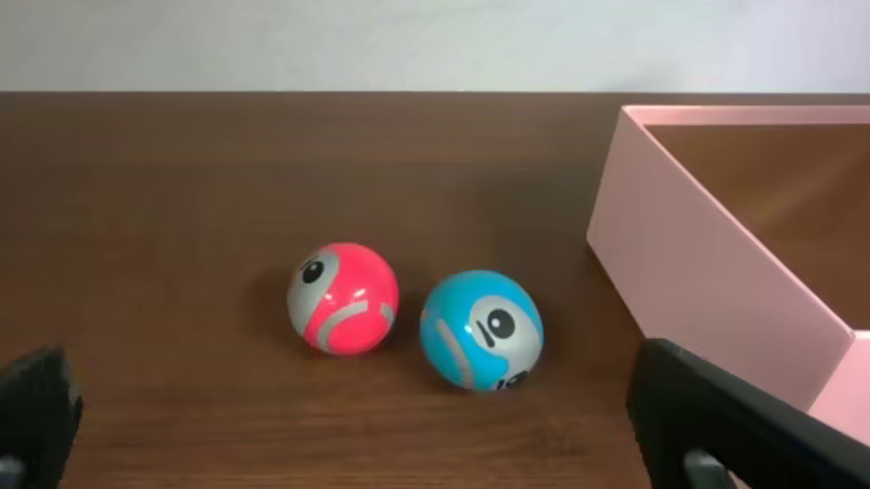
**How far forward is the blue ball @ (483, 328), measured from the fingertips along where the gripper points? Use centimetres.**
About 13.6 centimetres along the axis.

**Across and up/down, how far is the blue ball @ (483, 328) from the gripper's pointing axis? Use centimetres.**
Go 5.7 centimetres right and 11.1 centimetres down.

